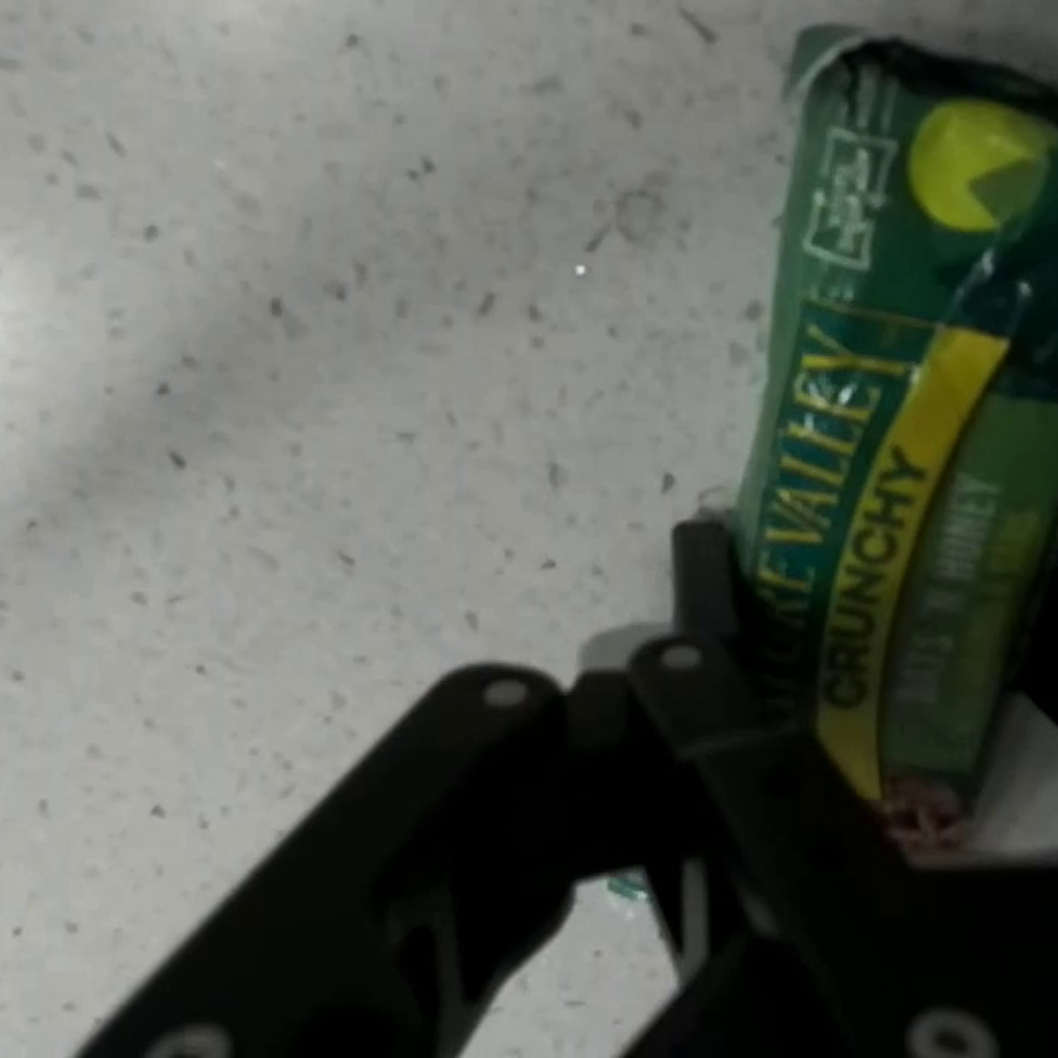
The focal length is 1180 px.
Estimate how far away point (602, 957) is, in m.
0.205
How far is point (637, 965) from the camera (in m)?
0.204
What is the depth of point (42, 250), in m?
0.167
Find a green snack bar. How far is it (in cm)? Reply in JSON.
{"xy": [931, 431], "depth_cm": 13.2}
